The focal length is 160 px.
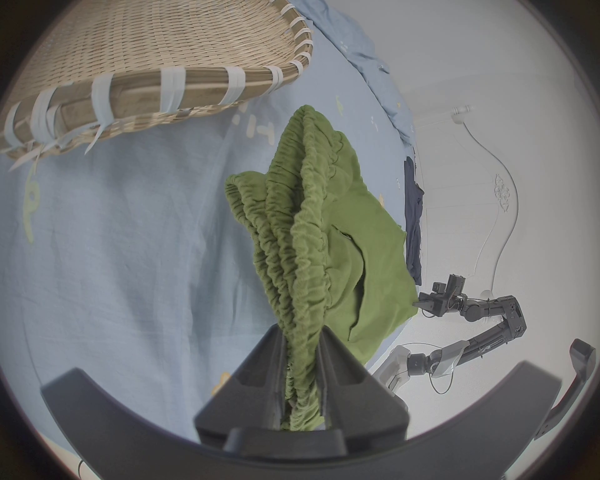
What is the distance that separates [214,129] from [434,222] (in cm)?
114.4

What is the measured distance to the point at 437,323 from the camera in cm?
68.8

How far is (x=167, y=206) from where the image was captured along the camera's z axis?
0.087 metres

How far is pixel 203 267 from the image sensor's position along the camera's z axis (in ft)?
0.343

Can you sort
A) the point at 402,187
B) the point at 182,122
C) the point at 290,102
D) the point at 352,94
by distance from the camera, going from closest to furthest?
the point at 182,122 → the point at 290,102 → the point at 352,94 → the point at 402,187

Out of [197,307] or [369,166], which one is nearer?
[197,307]

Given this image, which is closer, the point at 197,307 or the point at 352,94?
the point at 197,307

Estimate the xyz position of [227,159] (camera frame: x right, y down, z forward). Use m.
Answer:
(-0.057, -0.065, 0.115)

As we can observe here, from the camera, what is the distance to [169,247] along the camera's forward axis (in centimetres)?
8.9

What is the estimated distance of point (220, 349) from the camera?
10.8cm

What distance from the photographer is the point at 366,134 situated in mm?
326

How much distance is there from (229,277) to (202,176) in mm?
78

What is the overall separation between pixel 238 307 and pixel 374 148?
1.433 feet

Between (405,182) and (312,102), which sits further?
(405,182)

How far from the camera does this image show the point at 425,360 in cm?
39.8

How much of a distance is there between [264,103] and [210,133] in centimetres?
7.7

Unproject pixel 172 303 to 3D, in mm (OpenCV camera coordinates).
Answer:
(-86, 43, 87)

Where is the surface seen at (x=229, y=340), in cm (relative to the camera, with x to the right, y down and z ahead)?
(-5.8, 8.2, 11.4)

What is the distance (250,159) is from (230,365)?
0.590 feet

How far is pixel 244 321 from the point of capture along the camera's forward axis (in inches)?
4.89

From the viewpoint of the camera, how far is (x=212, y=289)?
4.25 inches

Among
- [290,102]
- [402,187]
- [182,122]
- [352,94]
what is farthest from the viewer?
[402,187]
